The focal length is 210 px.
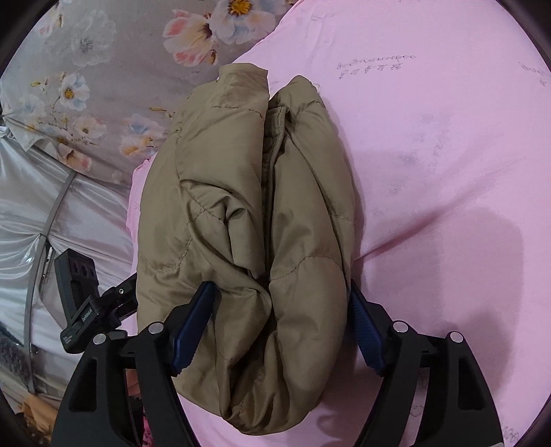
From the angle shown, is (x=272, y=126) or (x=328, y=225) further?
(x=272, y=126)

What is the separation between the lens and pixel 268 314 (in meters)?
0.107

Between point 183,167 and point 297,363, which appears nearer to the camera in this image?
point 297,363

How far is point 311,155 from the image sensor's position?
0.123m

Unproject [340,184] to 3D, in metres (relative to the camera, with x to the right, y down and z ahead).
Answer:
(0.035, -0.025, 0.114)

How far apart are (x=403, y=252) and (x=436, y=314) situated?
0.120 feet

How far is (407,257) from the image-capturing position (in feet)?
0.301

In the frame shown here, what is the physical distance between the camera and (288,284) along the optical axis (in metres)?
0.098

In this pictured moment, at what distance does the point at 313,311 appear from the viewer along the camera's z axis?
3.45 inches

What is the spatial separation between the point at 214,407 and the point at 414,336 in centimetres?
11.9

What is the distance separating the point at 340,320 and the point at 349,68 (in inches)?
9.21

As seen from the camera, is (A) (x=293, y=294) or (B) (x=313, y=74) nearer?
(A) (x=293, y=294)

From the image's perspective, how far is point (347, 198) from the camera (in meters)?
0.112

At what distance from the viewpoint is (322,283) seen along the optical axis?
0.298ft

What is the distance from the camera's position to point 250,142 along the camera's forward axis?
0.113 meters

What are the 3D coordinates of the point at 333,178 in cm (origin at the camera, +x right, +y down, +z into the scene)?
(3.2, -2.9, 11.5)

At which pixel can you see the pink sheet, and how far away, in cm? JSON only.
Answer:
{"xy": [430, 155], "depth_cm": 9.4}

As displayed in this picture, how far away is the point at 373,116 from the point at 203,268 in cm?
15.6
